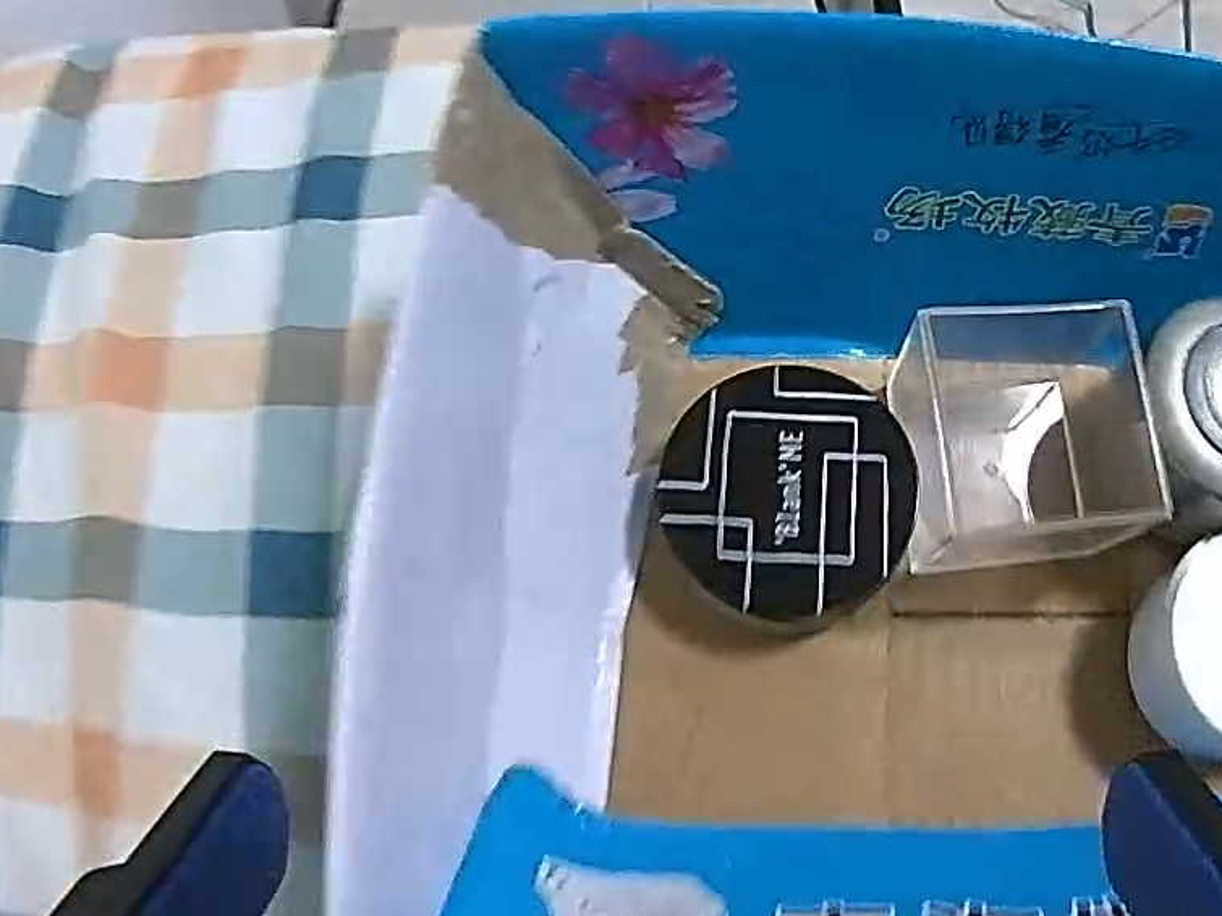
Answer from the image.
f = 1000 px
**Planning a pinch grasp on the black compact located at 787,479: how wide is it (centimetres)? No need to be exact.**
about 7 cm

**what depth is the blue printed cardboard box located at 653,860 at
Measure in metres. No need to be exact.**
about 0.26 m

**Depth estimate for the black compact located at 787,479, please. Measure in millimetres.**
about 280 mm

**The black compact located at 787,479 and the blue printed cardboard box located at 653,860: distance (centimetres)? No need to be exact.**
about 11 cm

